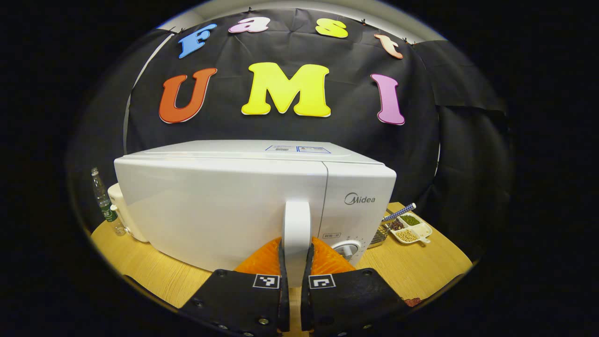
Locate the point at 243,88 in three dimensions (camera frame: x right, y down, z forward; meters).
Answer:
(-0.210, -0.362, 0.471)

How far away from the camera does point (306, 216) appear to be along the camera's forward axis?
0.357 ft

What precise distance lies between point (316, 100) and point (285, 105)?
12.1 cm

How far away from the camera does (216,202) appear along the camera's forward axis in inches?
4.55

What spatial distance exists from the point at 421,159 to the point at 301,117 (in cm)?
63.1

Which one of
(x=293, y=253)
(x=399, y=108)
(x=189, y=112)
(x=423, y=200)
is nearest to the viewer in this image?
(x=293, y=253)

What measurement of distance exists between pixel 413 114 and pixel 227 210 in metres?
0.823

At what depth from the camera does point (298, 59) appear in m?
0.467

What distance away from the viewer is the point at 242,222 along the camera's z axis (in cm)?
12.3

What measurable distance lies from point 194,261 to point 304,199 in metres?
0.218

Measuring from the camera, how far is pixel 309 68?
0.481m

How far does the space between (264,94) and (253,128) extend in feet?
0.513

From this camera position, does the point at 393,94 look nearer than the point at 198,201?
No

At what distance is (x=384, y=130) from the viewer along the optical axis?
53.4 centimetres

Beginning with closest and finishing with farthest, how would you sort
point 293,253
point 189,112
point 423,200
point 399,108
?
1. point 293,253
2. point 189,112
3. point 399,108
4. point 423,200

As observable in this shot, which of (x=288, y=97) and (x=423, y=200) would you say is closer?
(x=288, y=97)

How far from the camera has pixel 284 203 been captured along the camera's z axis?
0.119 m

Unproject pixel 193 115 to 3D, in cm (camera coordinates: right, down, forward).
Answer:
(-41.6, -25.1, 45.6)

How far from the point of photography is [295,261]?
0.352ft

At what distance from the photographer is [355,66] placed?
0.493 metres

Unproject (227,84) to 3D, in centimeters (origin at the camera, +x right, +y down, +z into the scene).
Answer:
(-28.0, -39.4, 45.4)

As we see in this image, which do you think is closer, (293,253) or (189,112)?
(293,253)

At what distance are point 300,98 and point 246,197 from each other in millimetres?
522
